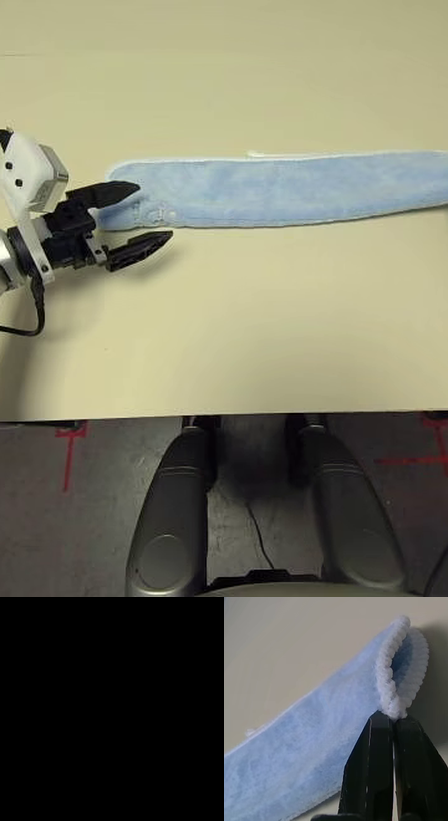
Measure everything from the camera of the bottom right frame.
Next: pixel (389, 781) or pixel (228, 781), which is closer to the camera? Pixel (389, 781).
What is the depth value of pixel (440, 802)? Roughly 7.5 centimeters.
From where this photo was taken, how far away is pixel (417, 745)? Roughly 9.6 centimeters.
how far is it pixel (255, 813) to pixel (440, 802) Roughly 21.3 centimeters.
distance from camera to pixel (255, 813)? Roughly 25.3 centimeters.
